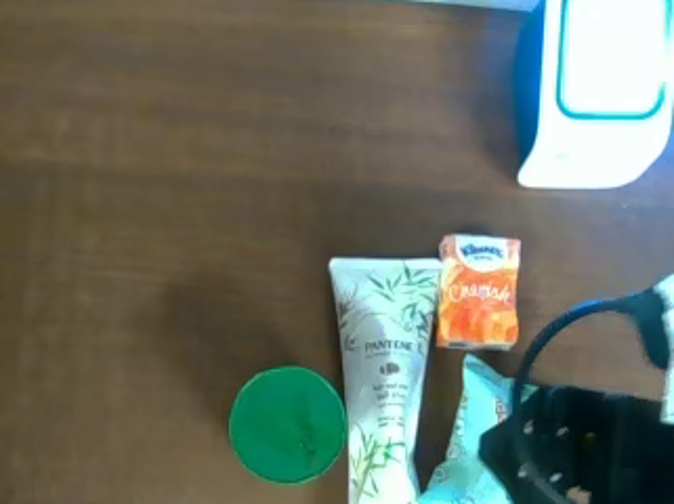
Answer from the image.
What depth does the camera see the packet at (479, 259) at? 45.9 centimeters
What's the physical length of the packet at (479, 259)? 7.4 centimeters
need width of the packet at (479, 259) 5.0 centimeters
